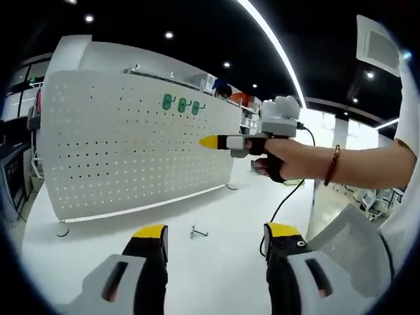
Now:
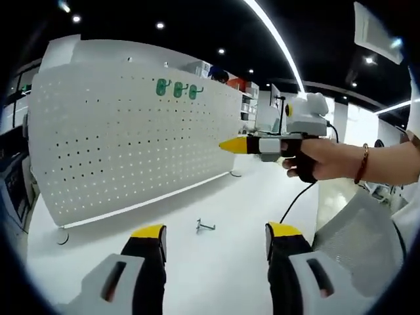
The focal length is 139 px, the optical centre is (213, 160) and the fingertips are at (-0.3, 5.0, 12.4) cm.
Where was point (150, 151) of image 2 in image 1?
[153, 160]
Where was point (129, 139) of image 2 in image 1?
[135, 147]
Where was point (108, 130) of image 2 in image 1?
[115, 137]
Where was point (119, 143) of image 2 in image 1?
[125, 150]
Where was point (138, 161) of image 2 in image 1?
[141, 168]
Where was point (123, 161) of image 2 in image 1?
[128, 167]
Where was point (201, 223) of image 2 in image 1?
[195, 229]
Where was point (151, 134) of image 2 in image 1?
[155, 144]
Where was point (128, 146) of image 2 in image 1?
[134, 153]
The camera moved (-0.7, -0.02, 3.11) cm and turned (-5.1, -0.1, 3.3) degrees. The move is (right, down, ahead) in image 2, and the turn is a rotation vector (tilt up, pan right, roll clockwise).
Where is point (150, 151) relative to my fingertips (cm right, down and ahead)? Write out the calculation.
Same point in image 1: (153, 160)
Lens distortion: small
Without the rotation = (153, 160) rotated by (5.1, 0.1, -3.3) degrees = (153, 151)
Disparity in x = 153 − 150 = 3 px, too small to triangulate
Depth ≈ 32.6 cm
Right of the camera ≈ -15.9 cm
Down from the camera ≈ -2.2 cm
From the fingertips = (right, down, depth) − fingertips = (-15.9, -2.2, 32.6) − (-0.3, 5.0, 12.4) = (-15.6, -7.2, 20.2) cm
If I closed now, would that point be between the fingertips? no
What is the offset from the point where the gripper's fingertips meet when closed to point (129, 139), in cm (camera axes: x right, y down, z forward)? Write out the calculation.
Same point in image 1: (135, 147)
Lens distortion: too large to triangulate
Depth ≈ 27.4 cm
Right of the camera ≈ -19.2 cm
Down from the camera ≈ -4.9 cm
From the fingertips = (right, down, depth) − fingertips = (-19.2, -4.9, 27.4) − (-0.3, 5.0, 12.4) = (-18.9, -9.9, 15.0) cm
If I closed now, would that point be between the fingertips? no
